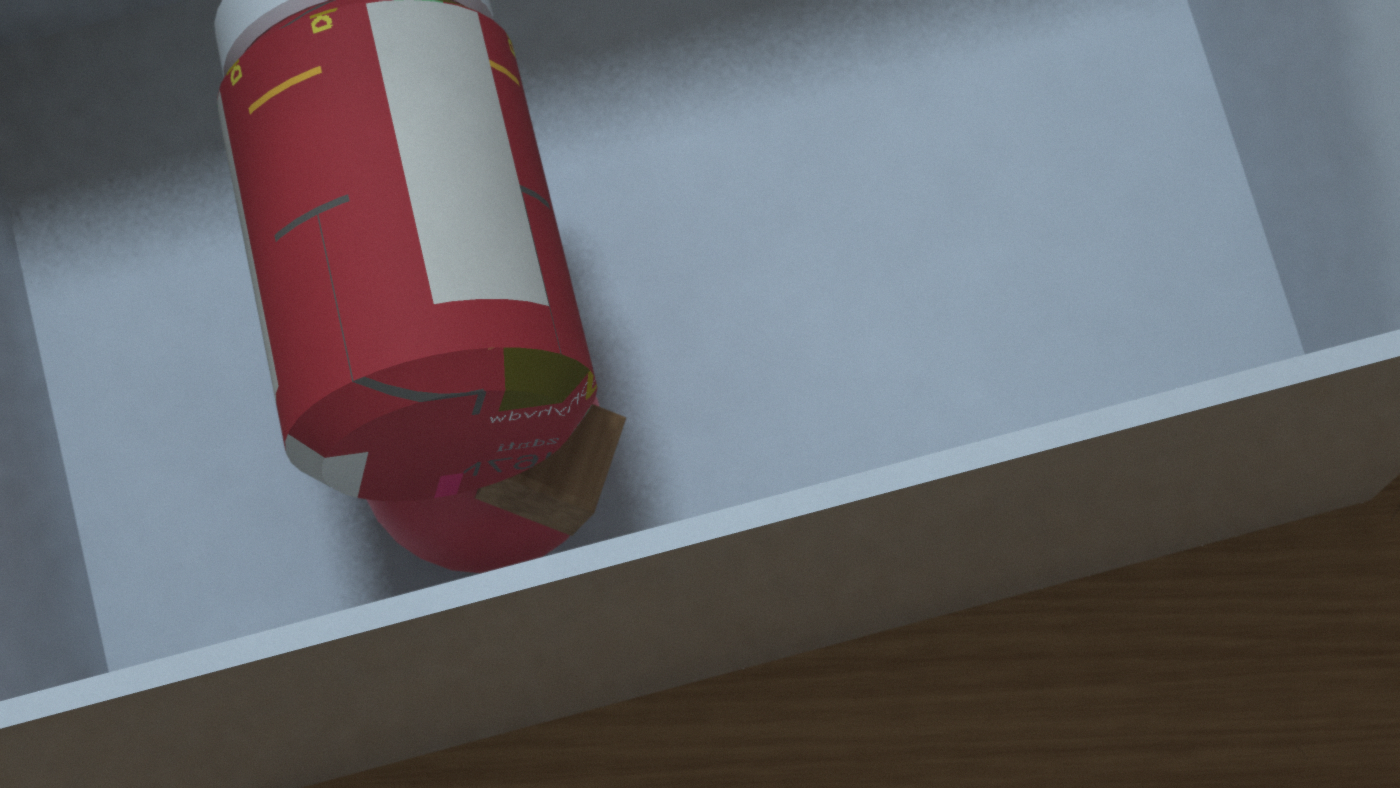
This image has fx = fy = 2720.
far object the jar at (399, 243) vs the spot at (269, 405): The spot at (269, 405)
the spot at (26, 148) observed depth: 0.663 m
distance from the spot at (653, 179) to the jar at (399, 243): 0.153 m
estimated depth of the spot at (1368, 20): 0.537 m
